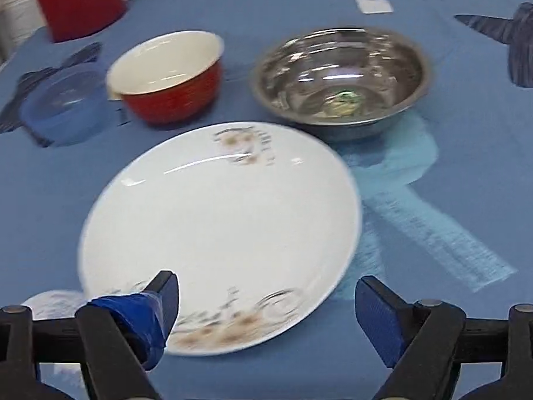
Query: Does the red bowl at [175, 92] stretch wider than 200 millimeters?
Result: No
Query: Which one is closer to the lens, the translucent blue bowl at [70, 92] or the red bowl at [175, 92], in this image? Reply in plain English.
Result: Of the translucent blue bowl at [70, 92] and the red bowl at [175, 92], the shallower in depth is the red bowl.
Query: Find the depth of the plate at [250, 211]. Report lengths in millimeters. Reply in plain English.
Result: The camera sees the plate at [250, 211] at a depth of 302 millimeters.
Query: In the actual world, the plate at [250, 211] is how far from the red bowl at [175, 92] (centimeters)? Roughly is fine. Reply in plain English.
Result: The plate at [250, 211] and the red bowl at [175, 92] sit about 12 centimeters from each other.
